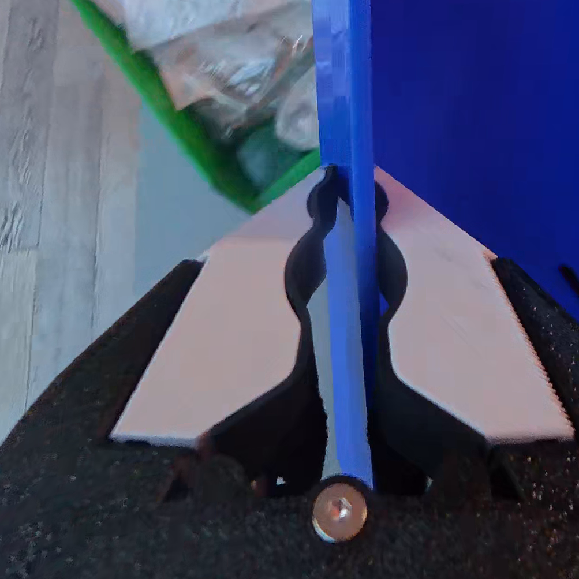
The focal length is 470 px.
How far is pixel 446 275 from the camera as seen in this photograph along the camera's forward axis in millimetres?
89

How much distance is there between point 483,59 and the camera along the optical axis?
0.183 metres

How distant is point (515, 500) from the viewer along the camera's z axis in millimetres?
59

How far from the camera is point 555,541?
5.1cm

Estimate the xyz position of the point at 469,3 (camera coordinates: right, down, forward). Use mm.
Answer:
(79, -125, 176)

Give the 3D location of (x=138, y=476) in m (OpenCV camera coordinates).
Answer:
(-0.018, 0.022, 0.067)

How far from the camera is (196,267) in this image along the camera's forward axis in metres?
0.098

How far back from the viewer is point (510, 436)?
0.064 meters

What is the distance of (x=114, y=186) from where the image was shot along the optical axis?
1266mm

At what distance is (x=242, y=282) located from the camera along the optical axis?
0.304ft

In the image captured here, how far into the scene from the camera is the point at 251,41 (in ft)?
1.170

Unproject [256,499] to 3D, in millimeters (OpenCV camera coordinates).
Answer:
(-3, 23, 60)
